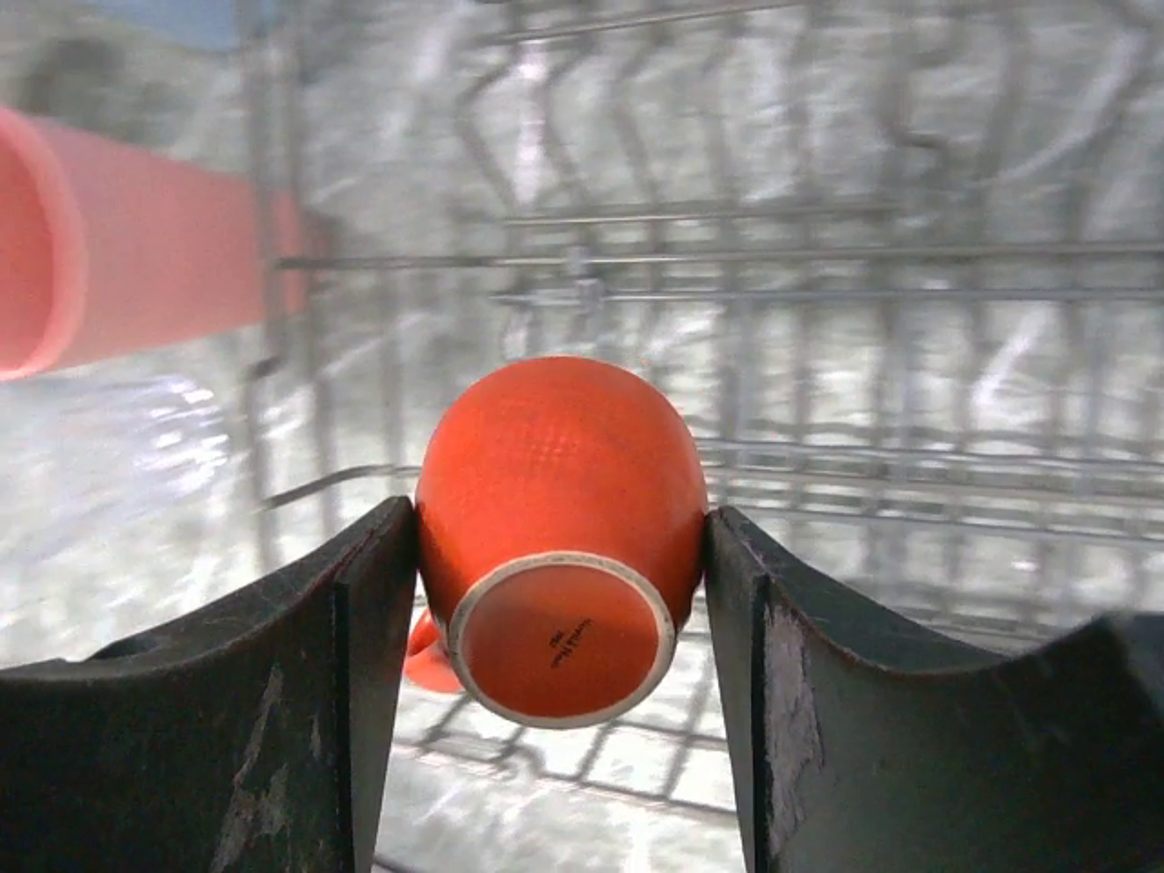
distance between the dish rack at (x=948, y=253) and the glossy orange mug at (x=564, y=490) (cm):
19.2
the dish rack range from camera (cm):
24.6
required jaw opening for the glossy orange mug (cm):
5.2
